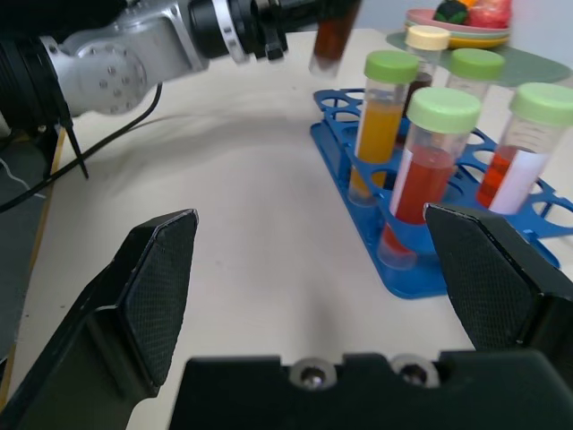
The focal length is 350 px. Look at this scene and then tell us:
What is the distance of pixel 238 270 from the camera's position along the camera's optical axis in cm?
23.9

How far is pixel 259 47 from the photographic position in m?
0.282

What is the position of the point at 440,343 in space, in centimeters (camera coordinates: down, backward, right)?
(7.5, -20.2, 9.0)

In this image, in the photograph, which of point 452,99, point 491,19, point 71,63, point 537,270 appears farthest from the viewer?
point 491,19

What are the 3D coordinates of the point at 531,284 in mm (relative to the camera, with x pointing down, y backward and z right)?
(13, -62, 44)

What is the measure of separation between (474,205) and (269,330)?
15.1cm

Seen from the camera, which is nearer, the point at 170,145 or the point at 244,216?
the point at 244,216

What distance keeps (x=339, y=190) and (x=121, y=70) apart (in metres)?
0.196

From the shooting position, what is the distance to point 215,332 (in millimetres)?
204

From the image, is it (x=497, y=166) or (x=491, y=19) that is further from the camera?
(x=491, y=19)

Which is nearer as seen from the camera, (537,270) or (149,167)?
(537,270)

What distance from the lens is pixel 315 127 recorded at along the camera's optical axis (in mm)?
392

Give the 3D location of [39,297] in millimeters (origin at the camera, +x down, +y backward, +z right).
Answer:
(54, -223, -154)

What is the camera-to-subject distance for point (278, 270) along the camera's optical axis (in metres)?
0.241

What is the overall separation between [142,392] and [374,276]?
0.628 ft

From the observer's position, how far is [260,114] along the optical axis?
1.392ft

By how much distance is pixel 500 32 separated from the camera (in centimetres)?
64.7

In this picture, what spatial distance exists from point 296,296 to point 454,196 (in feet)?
0.407

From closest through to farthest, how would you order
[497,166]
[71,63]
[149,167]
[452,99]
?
[452,99]
[497,166]
[71,63]
[149,167]

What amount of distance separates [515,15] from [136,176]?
728 mm

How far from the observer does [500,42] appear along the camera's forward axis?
661 mm

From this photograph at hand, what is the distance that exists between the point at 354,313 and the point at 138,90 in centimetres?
23.4

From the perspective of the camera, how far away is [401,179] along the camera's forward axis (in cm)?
20.4
